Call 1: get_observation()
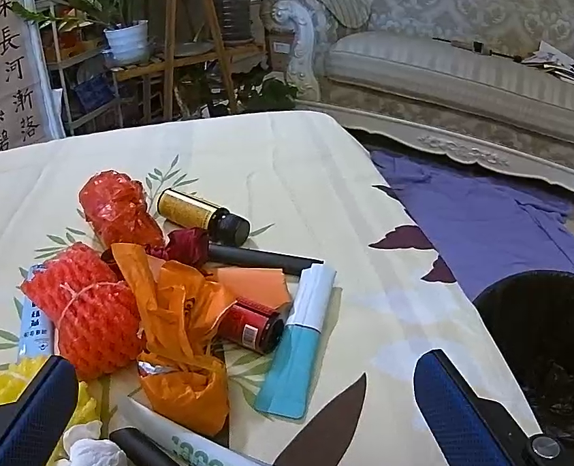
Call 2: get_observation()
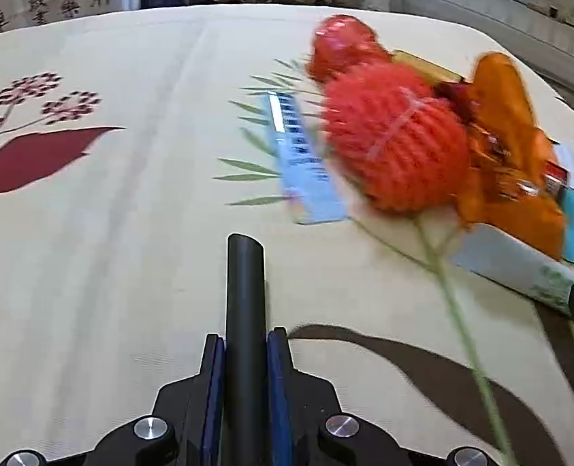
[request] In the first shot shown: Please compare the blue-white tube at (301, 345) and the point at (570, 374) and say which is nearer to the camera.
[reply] the blue-white tube at (301, 345)
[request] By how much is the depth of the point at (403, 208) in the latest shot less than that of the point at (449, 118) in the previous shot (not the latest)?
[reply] 1388 millimetres
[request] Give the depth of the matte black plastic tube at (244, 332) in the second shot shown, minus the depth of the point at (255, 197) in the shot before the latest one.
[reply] -209 millimetres
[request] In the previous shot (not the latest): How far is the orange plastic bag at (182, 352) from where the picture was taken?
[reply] 173 millimetres
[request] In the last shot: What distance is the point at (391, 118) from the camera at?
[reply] 159 millimetres
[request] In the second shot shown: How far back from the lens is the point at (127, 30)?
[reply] 342 millimetres
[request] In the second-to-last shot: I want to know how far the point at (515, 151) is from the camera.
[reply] 1484 millimetres
